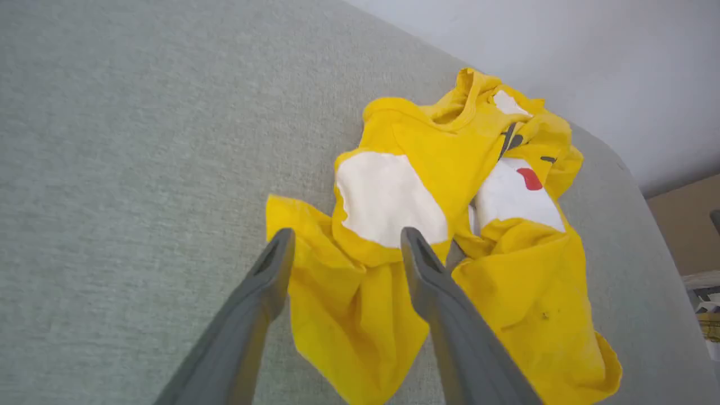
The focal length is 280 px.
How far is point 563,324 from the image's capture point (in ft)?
0.583

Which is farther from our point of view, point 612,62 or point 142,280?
point 612,62

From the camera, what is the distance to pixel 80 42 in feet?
0.537

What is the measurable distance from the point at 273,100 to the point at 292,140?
3.8 centimetres

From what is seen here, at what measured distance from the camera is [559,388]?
0.554 ft

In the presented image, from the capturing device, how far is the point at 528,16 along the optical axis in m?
0.439

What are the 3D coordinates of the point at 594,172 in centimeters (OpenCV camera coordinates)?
(37.3, -6.4, 42.4)

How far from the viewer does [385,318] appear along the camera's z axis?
0.139 meters

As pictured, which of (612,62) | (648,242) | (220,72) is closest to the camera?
(220,72)

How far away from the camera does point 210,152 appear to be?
16.9 cm

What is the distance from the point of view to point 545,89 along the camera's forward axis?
0.564 m

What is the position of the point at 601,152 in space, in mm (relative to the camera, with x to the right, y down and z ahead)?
(437, -110, 481)

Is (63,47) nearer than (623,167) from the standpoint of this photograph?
Yes

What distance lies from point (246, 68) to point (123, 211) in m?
0.136

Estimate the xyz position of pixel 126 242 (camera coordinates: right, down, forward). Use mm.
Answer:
(-116, 15, 135)

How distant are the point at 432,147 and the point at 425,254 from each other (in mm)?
115

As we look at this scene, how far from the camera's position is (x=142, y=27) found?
0.188m

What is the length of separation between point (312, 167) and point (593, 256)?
34.1cm

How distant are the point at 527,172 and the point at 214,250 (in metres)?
0.231

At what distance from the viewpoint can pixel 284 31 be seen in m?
0.254

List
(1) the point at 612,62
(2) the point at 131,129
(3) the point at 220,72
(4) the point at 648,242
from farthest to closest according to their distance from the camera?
(1) the point at 612,62, (4) the point at 648,242, (3) the point at 220,72, (2) the point at 131,129

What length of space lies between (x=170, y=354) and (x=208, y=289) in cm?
3.3

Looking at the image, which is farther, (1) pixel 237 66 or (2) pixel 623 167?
(2) pixel 623 167
